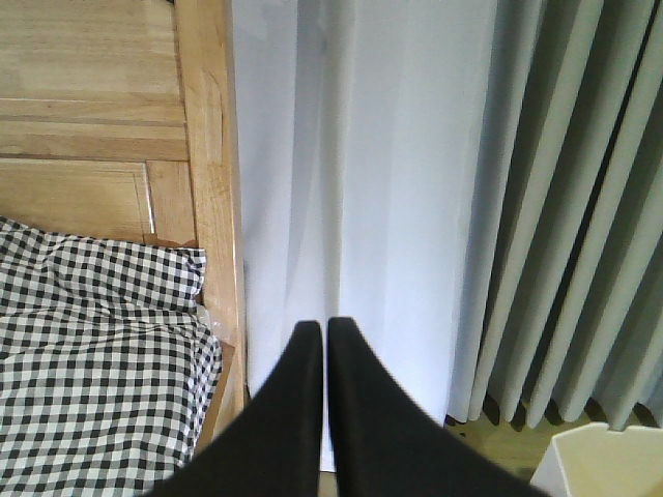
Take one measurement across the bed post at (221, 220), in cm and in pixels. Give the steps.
Physical size ≈ 7.0 cm
Edge pixels: (195, 222), (240, 220)
Size in the image = √((240 − 195)² + (222 − 220)²) = 45 px
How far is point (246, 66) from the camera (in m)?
0.82
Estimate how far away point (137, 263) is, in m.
0.80
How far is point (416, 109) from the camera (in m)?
0.83
